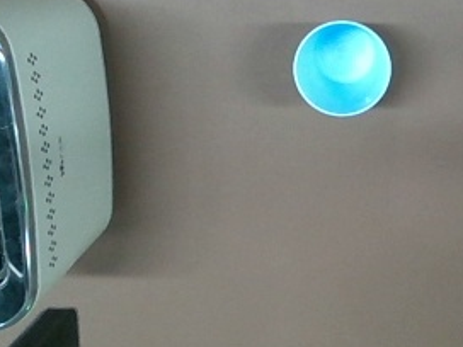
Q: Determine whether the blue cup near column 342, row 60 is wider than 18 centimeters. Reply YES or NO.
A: NO.
